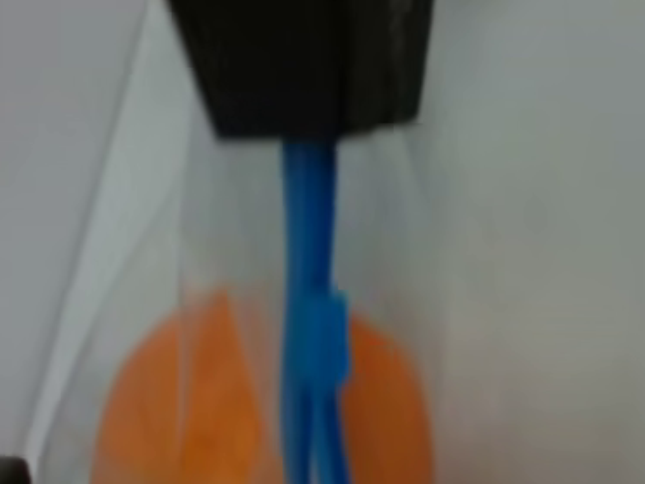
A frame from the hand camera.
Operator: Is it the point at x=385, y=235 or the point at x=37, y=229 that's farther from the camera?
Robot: The point at x=37, y=229
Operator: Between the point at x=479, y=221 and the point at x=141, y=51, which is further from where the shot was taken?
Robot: The point at x=141, y=51
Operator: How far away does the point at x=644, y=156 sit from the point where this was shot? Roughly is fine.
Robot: 27 centimetres
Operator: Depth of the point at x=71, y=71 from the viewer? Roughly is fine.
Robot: 65 centimetres
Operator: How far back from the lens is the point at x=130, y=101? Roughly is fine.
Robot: 61 centimetres
